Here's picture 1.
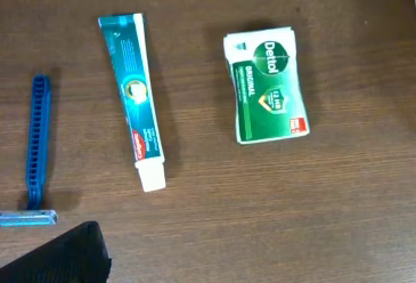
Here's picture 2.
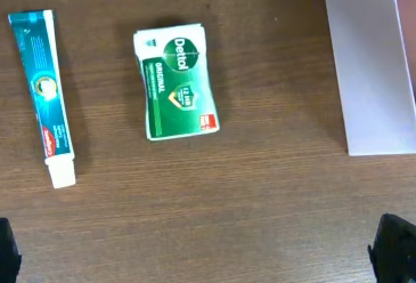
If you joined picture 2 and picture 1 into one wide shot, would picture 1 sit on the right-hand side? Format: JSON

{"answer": "no"}

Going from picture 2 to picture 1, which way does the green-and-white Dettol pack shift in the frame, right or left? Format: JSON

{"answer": "right"}

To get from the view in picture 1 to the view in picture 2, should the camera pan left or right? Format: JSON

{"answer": "right"}

